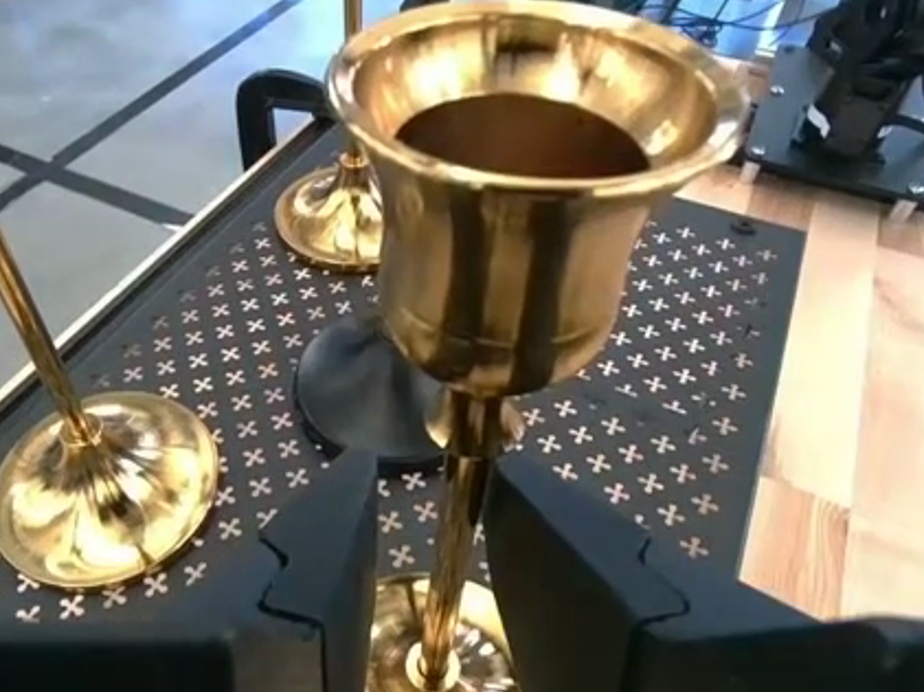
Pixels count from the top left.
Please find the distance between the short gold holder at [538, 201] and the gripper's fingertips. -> 2.2 in.
